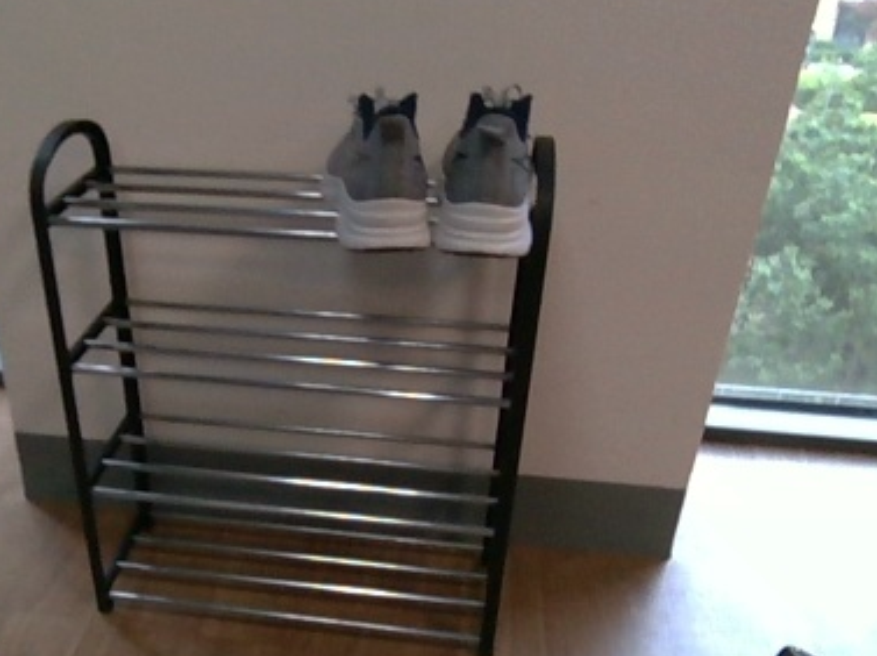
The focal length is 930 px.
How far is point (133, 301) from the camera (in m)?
1.157
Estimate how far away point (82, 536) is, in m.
1.263
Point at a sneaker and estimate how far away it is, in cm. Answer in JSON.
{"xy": [375, 168], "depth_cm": 80.1}
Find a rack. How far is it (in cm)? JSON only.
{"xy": [271, 510], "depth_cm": 123.0}
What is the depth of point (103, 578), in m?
1.125
